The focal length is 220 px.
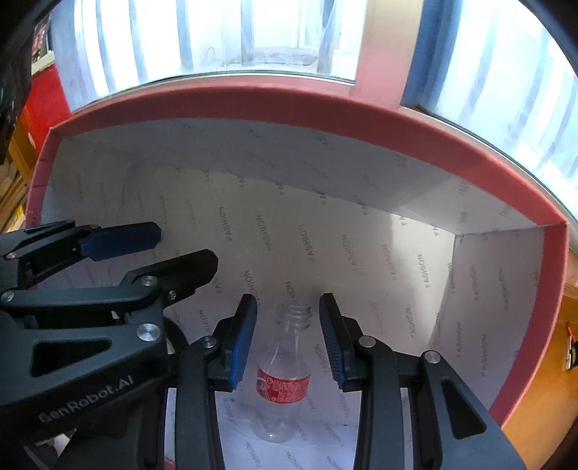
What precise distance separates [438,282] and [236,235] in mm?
144

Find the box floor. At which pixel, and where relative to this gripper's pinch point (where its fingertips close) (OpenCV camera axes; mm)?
(397, 325), offset (73, 20, 2)

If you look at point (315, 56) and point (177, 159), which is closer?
point (177, 159)

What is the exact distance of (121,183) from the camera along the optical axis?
15.7 cm

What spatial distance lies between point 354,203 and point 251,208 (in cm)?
6.7

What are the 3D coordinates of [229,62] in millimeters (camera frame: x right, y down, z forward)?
(-73, -224, 200)

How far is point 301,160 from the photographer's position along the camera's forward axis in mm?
106

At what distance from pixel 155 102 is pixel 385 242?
15.0cm

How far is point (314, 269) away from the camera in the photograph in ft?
0.450

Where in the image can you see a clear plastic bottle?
[283,386]

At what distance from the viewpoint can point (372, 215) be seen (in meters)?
0.136

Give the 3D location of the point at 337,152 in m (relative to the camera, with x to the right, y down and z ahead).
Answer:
(0.021, -0.040, 0.091)

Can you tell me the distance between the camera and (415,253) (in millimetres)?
132

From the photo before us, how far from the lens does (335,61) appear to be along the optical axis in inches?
6.86

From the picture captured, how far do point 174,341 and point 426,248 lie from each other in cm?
18.7

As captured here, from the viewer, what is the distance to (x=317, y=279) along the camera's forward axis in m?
0.137

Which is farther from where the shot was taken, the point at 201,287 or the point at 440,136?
the point at 201,287

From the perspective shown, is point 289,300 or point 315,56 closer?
point 289,300

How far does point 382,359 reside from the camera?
65 millimetres
